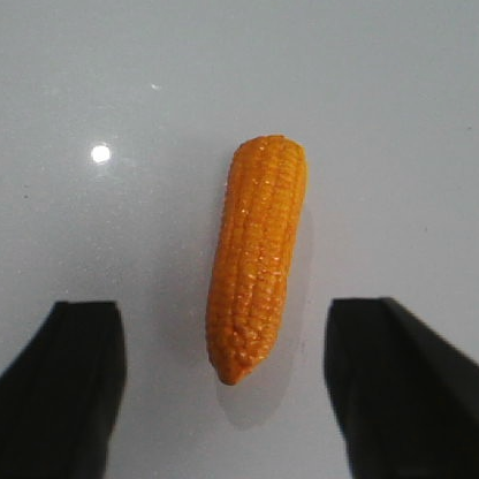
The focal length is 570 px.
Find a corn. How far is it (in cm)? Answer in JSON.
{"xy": [267, 176], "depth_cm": 30.3}
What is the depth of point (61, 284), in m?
0.317
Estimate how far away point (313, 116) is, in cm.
38.0
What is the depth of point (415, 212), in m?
0.348
